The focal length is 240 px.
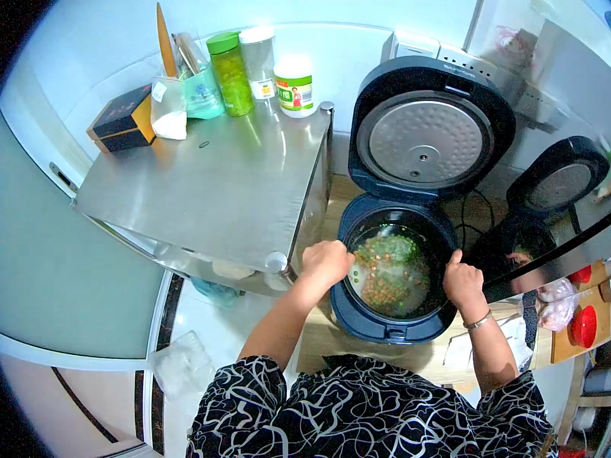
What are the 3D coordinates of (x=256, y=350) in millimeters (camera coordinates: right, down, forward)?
(-74, 172, 299)

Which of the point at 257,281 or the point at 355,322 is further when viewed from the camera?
the point at 257,281

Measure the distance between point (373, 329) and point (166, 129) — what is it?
0.637 metres

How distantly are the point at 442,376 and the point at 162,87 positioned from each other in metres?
1.015

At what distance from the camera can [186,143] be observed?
500 mm

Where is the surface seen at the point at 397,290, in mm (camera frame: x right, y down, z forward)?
(203, 139, 485)

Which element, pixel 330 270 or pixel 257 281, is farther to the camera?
pixel 257 281

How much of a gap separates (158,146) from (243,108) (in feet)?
0.821

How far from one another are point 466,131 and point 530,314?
0.739m

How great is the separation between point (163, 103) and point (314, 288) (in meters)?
0.536

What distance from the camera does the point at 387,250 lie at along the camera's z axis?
52.1 centimetres

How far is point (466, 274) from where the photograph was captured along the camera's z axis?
32.6 cm

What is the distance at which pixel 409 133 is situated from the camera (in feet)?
1.022

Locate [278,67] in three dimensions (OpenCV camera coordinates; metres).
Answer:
(-0.063, -0.324, 0.389)

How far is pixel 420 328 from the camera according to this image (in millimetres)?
361

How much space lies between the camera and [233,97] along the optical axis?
0.446 m

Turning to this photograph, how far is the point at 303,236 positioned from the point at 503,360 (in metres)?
0.621

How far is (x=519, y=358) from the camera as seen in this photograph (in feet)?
1.383

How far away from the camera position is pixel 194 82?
16.26 inches

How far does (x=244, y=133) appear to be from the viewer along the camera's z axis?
52.5cm
